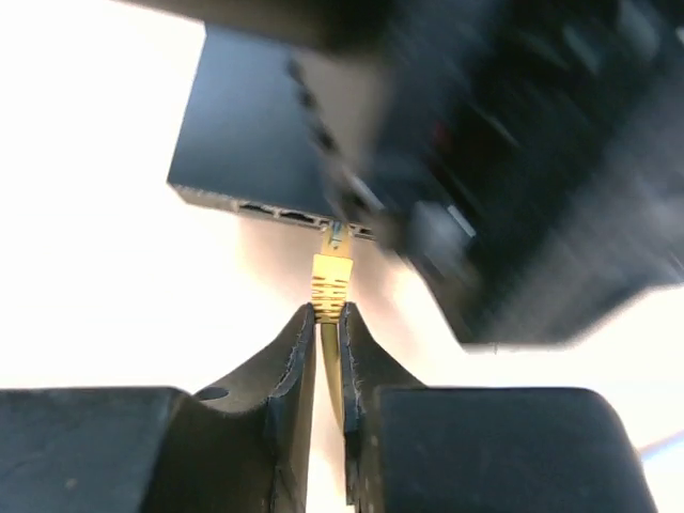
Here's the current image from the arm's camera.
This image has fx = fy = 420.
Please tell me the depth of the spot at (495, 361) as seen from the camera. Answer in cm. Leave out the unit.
16.7
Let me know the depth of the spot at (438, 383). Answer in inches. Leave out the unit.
6.6
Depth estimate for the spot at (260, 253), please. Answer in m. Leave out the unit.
0.182
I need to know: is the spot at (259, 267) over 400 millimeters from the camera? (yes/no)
No.
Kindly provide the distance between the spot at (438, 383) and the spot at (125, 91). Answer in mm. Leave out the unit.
196
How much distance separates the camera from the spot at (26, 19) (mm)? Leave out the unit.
213
